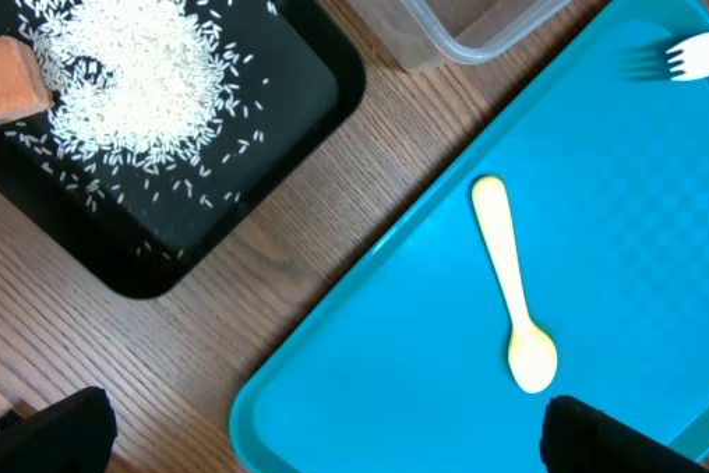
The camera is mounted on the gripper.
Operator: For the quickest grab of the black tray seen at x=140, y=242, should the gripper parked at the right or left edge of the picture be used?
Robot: left
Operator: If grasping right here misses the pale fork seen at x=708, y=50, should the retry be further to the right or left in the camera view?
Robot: right
